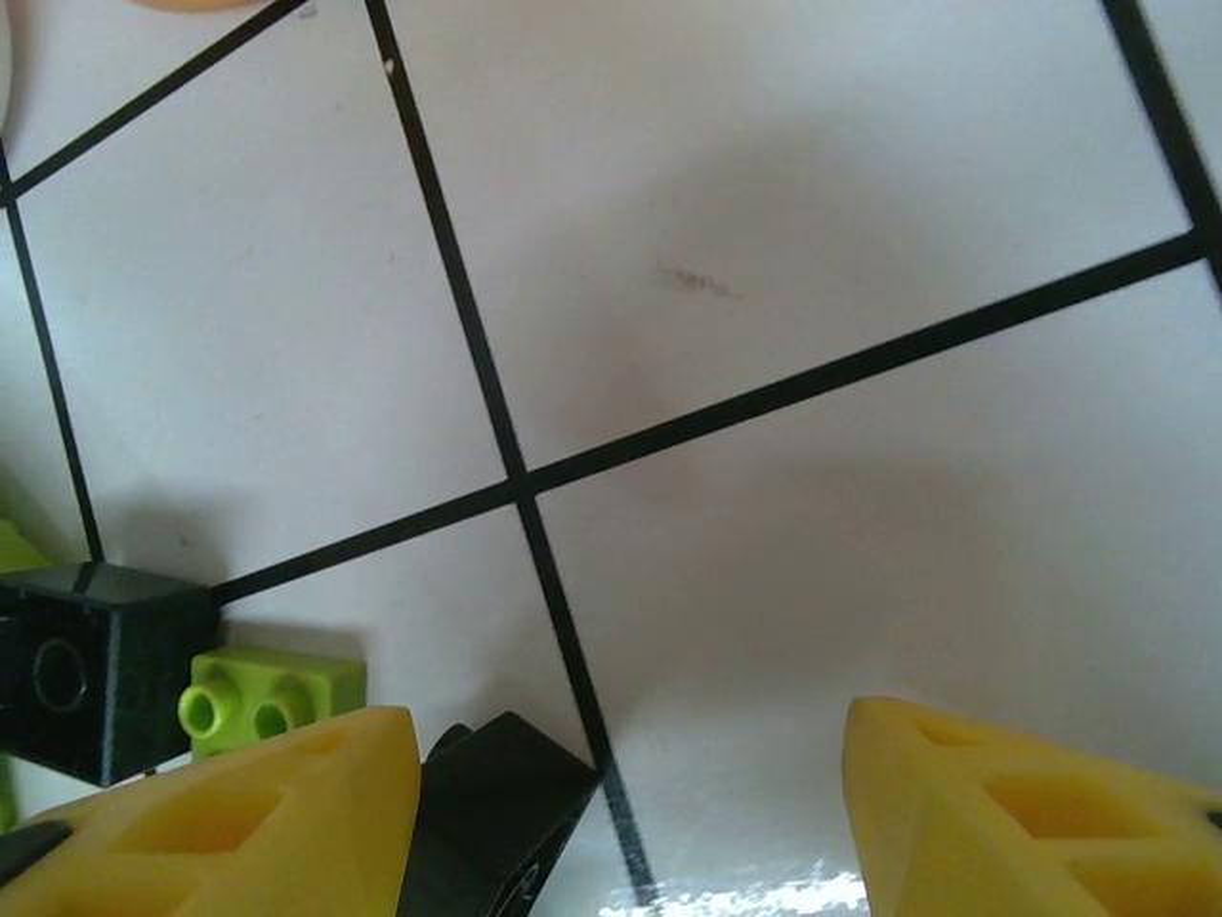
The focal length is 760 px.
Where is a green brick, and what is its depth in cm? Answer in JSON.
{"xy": [249, 696], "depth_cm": 13.1}
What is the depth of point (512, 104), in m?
0.12
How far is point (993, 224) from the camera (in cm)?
10.0
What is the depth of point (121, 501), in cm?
15.5
